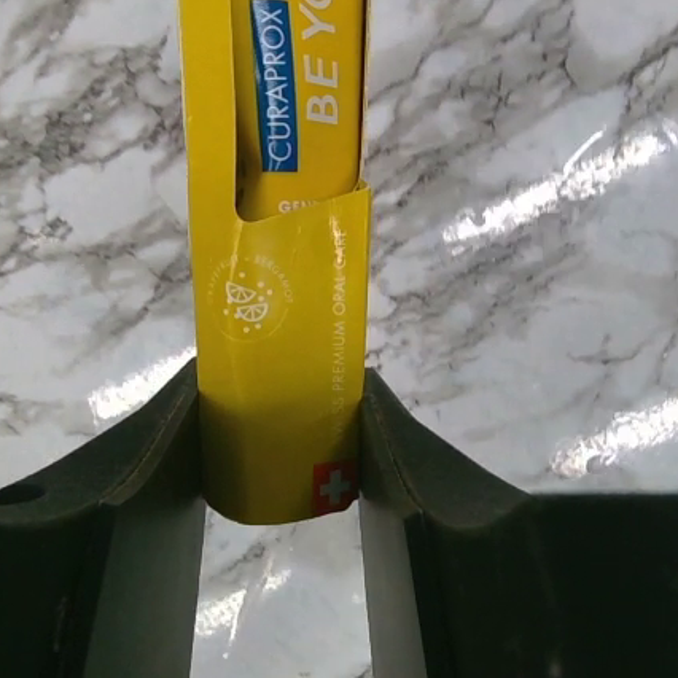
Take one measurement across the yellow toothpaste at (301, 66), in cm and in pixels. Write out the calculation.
Actual span: about 2.5 cm
Opposite edges: (234, 66), (362, 66)
Apparent span = 362 - 234 = 128 px
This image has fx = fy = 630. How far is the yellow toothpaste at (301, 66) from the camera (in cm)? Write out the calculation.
Depth = focal length * actual span / apparent span = 630 * 2.5 / 128 = 12.3 cm
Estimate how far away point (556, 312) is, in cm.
27.8
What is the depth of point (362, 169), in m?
0.123
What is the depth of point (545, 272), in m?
0.280
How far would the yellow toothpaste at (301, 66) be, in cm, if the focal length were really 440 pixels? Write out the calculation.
Depth = focal length * actual span / apparent span = 440 * 2.5 / 128 = 8.6 cm
